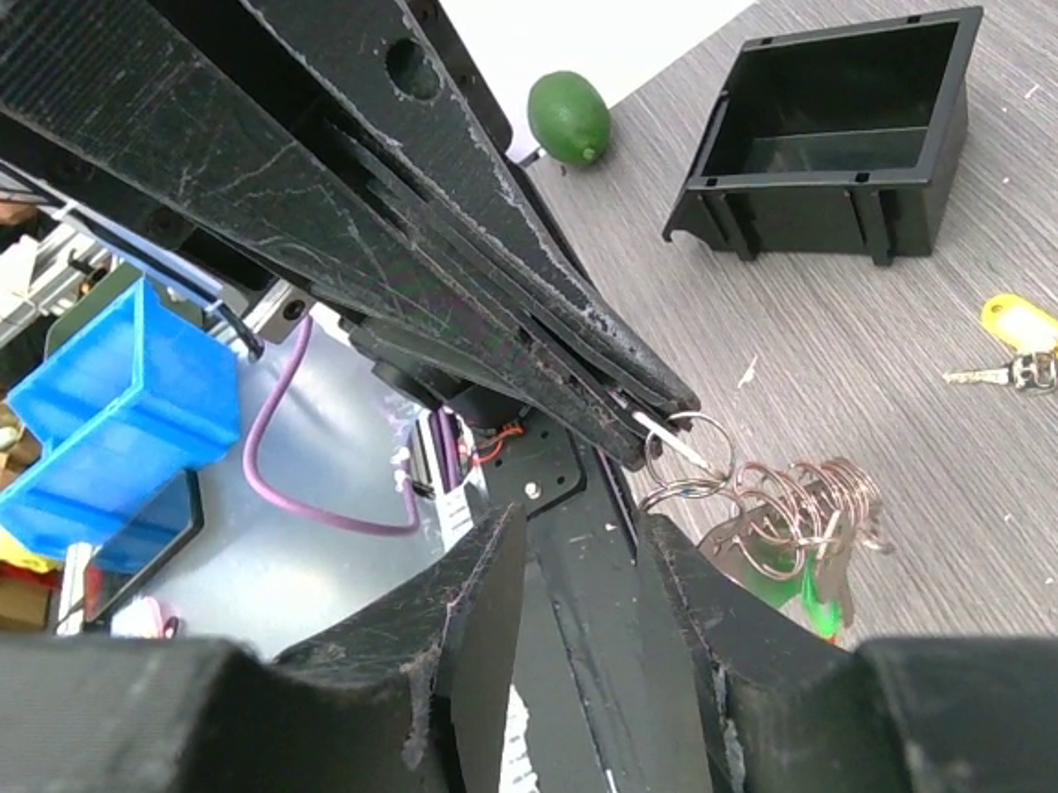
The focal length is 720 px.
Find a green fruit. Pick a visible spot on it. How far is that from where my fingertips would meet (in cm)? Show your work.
Where the fingertips would meet: pixel (577, 528), depth: about 14.9 cm
Green fruit: pixel (571, 120), depth: about 56.9 cm
Ahead = object depth - fingertip depth = 56.9 - 14.9 = 42.0 cm
Right of the fingertips: about -1.3 cm
Down from the fingertips: about -27.2 cm
Straight-line distance = sqrt(ahead^2 + right^2 + down^2) = sqrt(42.0^2 + (-1.3)^2 + (-27.2)^2) = 50.1 cm
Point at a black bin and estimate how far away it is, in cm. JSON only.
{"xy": [832, 142], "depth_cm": 49.5}
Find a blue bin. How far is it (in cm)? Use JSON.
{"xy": [133, 405], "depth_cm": 60.3}
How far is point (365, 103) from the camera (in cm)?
10.9
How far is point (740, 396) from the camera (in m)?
0.450
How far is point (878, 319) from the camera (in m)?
0.426
